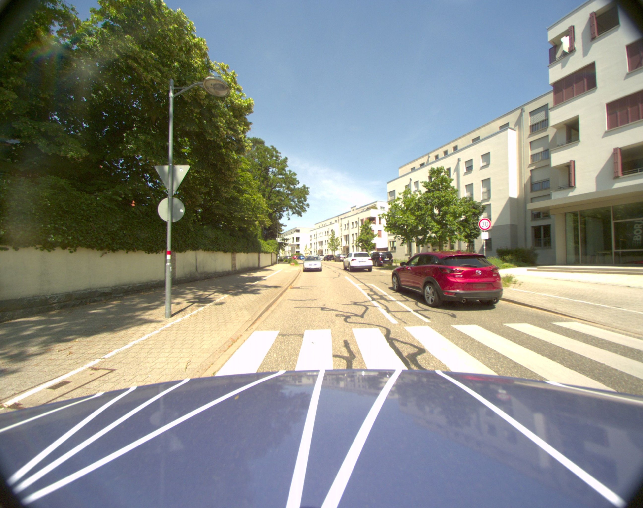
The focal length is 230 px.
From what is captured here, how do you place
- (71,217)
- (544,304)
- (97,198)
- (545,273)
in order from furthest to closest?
(545,273) > (97,198) > (544,304) > (71,217)

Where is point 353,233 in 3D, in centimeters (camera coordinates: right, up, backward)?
(755, 569, -5580)

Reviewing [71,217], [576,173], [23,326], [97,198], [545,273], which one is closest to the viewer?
[23,326]

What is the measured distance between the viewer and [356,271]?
62.4 feet

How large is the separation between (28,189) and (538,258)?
1293 inches

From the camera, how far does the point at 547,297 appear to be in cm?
729

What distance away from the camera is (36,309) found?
18.1 feet

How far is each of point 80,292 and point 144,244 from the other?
2.22 metres

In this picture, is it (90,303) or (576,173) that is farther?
(576,173)

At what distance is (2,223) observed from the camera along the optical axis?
16.1ft

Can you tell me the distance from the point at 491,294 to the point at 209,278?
12.4 metres

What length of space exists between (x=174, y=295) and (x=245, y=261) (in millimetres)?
9225

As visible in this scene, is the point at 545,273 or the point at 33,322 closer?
the point at 33,322

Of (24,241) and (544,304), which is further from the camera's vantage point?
(544,304)

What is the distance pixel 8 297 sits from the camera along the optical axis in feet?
16.8

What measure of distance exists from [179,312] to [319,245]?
71.6m

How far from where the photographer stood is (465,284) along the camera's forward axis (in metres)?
4.96

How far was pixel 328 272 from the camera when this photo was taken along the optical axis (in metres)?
18.9

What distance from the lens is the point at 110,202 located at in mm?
6679

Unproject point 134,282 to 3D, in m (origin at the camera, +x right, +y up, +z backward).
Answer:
(-6.71, -0.92, -8.04)

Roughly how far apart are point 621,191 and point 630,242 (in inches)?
132

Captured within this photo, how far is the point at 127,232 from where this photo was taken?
7.50 meters

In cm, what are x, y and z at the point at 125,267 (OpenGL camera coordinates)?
(-675, -38, -773)
